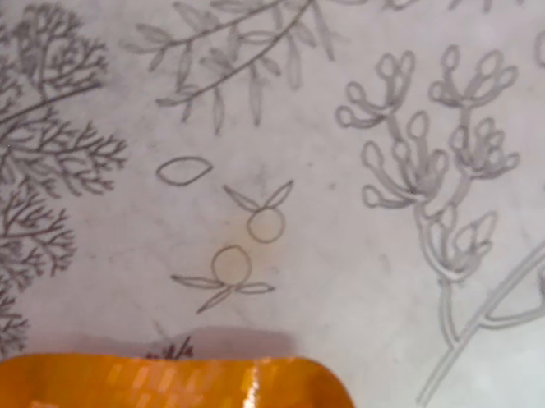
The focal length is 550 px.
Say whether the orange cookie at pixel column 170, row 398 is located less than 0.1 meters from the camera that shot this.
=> Yes.
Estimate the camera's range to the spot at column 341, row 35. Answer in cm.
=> Approx. 8.8 centimeters.
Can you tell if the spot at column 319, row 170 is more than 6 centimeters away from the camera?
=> Yes.
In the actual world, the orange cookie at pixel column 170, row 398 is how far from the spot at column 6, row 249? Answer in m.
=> Approx. 0.034 meters.
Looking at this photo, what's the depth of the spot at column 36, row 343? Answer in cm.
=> Approx. 8.4 centimeters.
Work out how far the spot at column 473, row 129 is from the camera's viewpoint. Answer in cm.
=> Approx. 9.2 centimeters.
